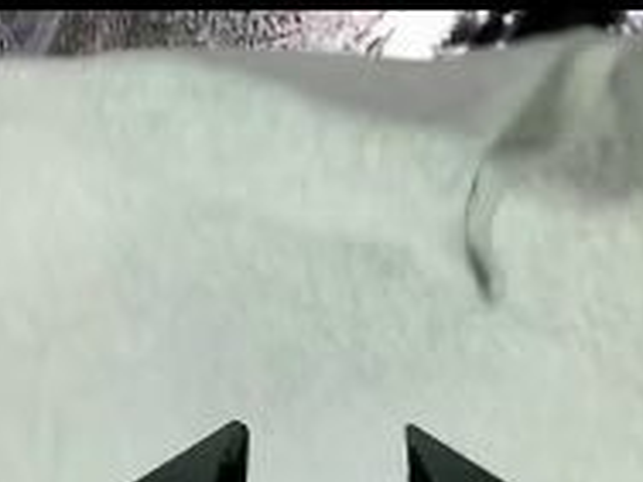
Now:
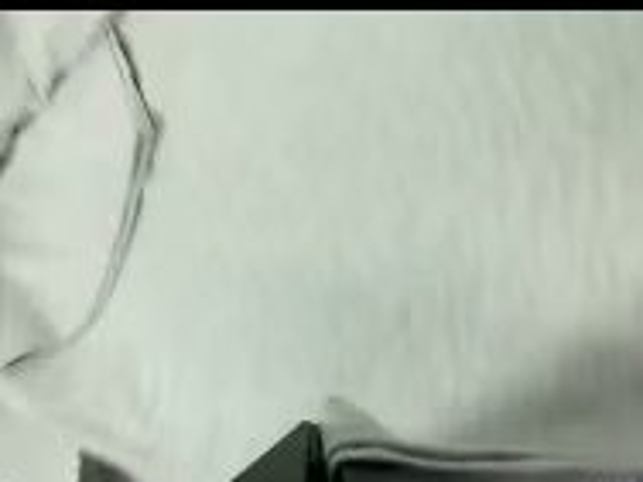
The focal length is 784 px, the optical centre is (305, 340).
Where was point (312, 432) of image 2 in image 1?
on the gripper
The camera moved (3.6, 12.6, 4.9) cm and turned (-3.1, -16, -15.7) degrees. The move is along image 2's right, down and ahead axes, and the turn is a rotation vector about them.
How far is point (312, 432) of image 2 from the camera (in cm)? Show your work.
In image 1: it moves with the camera, so can't triangulate
Depth by eye: about 18.7 cm
